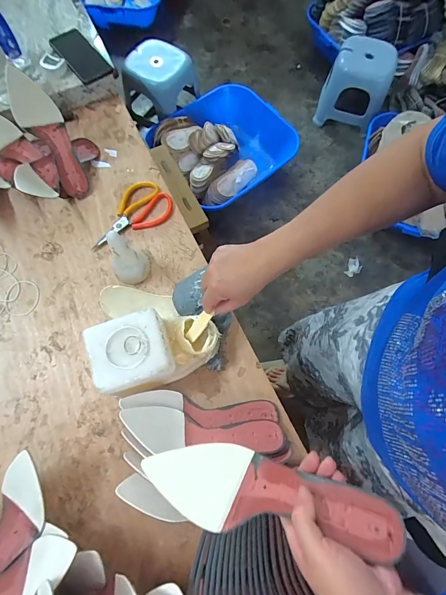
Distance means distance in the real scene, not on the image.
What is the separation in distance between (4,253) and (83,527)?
0.523 m

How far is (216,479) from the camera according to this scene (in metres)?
0.378

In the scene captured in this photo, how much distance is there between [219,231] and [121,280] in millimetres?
830

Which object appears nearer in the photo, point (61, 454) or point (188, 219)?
point (61, 454)

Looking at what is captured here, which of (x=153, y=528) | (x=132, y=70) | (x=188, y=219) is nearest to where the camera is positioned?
(x=153, y=528)

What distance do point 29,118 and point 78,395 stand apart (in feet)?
1.809

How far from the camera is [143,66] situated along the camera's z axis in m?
1.397

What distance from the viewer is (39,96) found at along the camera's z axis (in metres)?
0.641

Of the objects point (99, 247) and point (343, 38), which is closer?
point (99, 247)

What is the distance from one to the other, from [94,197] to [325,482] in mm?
681

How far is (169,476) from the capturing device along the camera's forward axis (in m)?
0.371

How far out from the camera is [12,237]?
2.254 ft

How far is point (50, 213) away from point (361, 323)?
659mm

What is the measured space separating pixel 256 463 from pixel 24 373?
0.454 meters

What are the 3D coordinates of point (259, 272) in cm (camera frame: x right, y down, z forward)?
(5.0, -3.3, 44.0)

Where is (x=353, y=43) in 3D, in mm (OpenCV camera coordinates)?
(605, -1176, 1487)

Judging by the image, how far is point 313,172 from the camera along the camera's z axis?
164.8 centimetres

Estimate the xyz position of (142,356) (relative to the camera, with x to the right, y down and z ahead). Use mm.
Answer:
(-119, 87, 490)

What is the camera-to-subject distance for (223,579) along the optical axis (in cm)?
45.8

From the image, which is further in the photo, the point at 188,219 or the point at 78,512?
the point at 188,219

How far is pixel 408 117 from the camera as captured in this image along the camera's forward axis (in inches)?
55.57

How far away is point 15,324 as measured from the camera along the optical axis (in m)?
0.633

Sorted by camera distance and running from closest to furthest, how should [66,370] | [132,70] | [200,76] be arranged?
1. [66,370]
2. [132,70]
3. [200,76]
